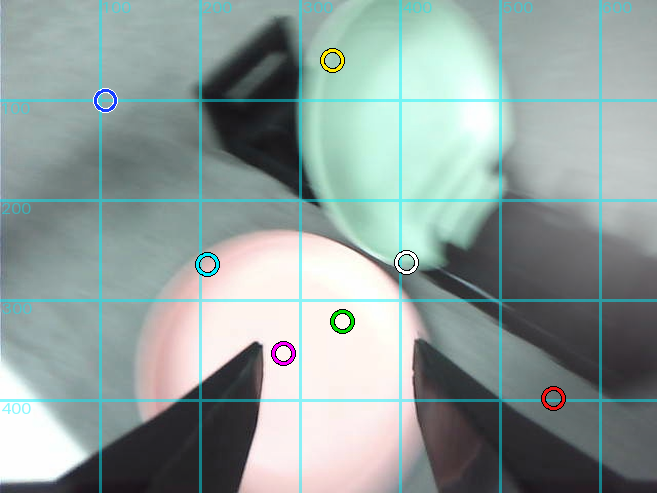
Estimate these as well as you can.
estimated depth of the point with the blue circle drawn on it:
51.5 cm
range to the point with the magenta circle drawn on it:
36.4 cm
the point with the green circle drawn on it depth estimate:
37.2 cm
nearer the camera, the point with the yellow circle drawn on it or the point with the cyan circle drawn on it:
the point with the yellow circle drawn on it
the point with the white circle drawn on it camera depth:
35.5 cm
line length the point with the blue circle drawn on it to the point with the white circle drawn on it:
39.0 cm
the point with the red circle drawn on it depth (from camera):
34.2 cm
